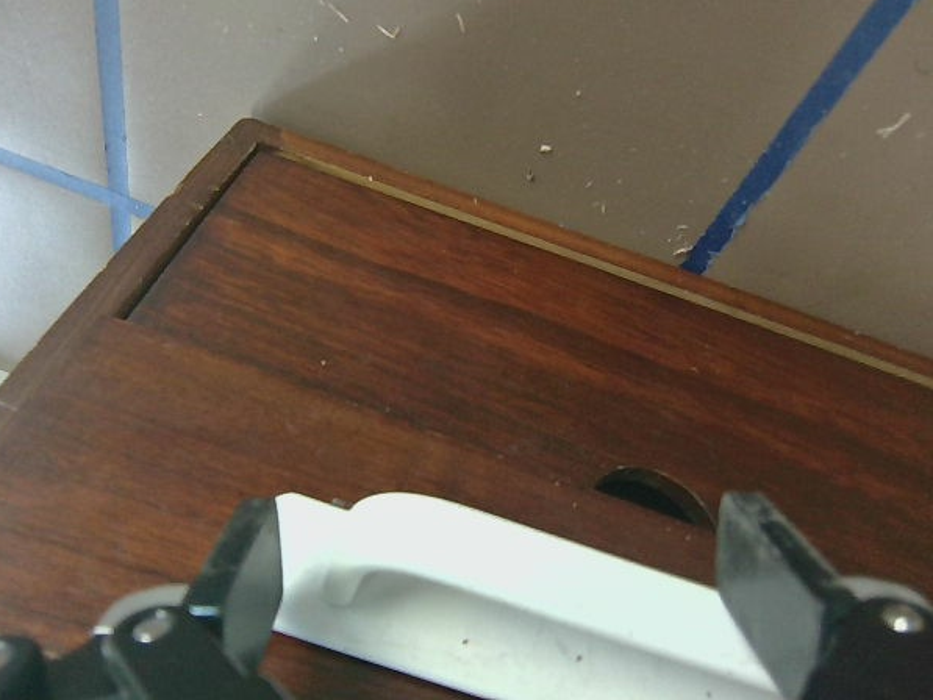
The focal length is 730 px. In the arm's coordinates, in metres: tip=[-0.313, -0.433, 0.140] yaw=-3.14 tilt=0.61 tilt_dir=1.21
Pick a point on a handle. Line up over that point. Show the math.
Handle: at (558, 577)
Going straight down, the gripper lands at: (581, 155)
Gap right in the image ≈ 0.016 m, ignoring height (the point only appears left of the landing spot because of the viewpoint)
Gap up in the image ≈ -0.023 m
Image right, in the arm's axes = (cos(yaw), sin(yaw)) = (cos(-3.14), sin(-3.14)) = (-1.000, -0.002)
Image up, in the arm's axes = (-sin(yaw), cos(yaw)) = (0.002, -1.000)
Move = gap right * image right + gap up * image up = 0.016 * (-1.000, -0.002) + (-0.023) * (0.002, -1.000) = (-0.016, 0.023) m
Target = tip + move = (-0.313, -0.433) + (-0.016, 0.023) = (-0.329, -0.410) m
Length of the move = sqrt((-0.016)^2 + 0.023^2) = 0.028 m
Lined up to begin with (within 0.02 m)? 0.028 >= 0.02, so no
